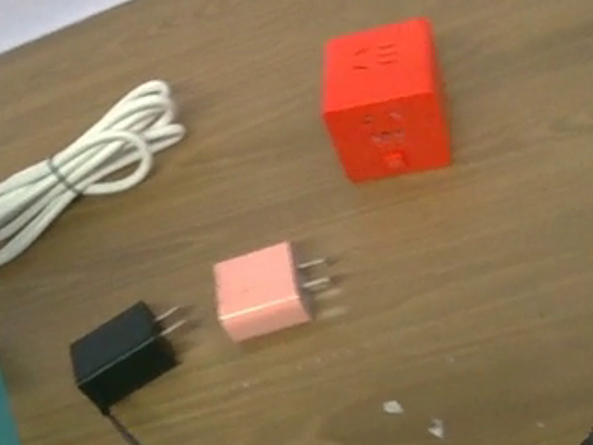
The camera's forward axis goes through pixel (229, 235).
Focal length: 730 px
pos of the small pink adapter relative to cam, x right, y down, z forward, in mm (16, 27, 367)
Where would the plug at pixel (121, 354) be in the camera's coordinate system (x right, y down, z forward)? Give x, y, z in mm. (-55, 60, 371)
